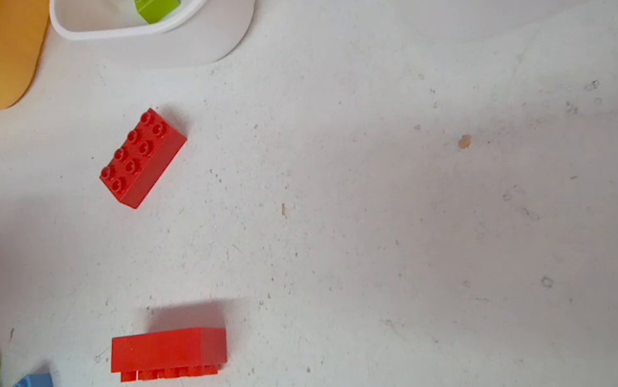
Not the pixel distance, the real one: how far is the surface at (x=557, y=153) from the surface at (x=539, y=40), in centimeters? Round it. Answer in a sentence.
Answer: Taking depth into account, the surface at (x=557, y=153) and the surface at (x=539, y=40) are 6 cm apart.
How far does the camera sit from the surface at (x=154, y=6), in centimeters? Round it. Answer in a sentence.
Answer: The surface at (x=154, y=6) is at a depth of 35 cm.
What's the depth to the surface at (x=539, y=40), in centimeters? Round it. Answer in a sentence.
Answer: Seen from the camera, the surface at (x=539, y=40) lies at a depth of 25 cm.
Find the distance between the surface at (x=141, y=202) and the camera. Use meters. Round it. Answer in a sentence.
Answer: The distance between the lens and the surface at (x=141, y=202) is 0.31 m.
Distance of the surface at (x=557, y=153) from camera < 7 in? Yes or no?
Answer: no
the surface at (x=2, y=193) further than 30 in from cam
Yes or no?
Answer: no
